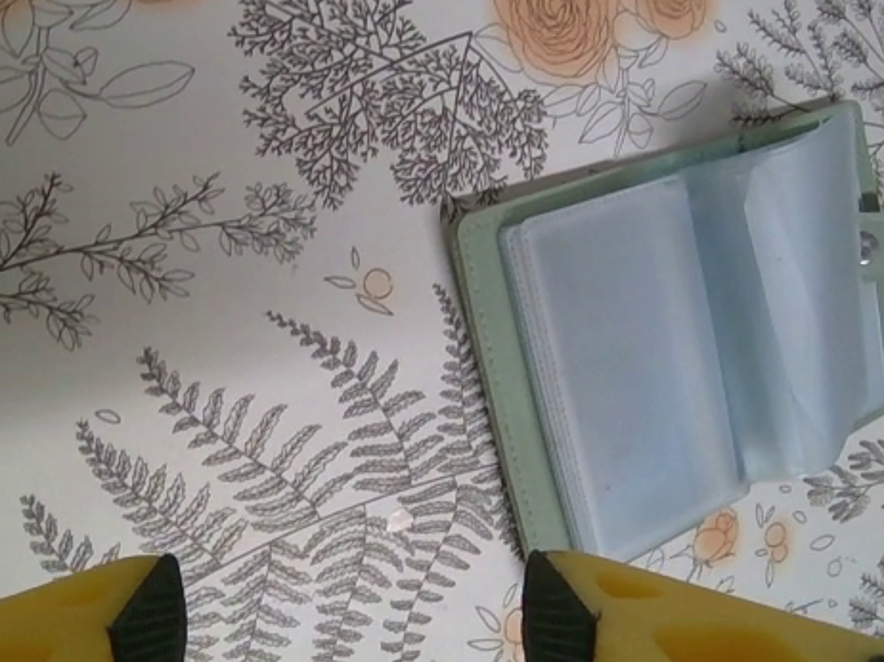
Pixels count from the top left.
- Does the end effector have to travel left to line up with the grey-green bifold card holder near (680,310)?
= no
- 17 cm forward along the gripper axis — would that still leave it short of the grey-green bifold card holder?
= no
